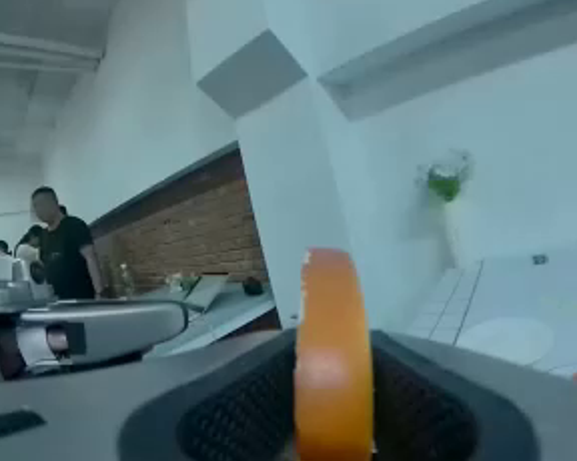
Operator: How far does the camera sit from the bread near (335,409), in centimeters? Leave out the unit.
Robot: 8.8
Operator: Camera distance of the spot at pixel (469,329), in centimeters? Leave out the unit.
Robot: 48.8
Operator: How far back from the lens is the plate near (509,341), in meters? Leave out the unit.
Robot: 0.415
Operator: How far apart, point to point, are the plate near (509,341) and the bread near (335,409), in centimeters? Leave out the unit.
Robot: 49.2
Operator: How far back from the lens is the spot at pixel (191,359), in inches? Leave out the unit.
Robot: 3.4
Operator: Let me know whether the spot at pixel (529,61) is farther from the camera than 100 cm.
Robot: no
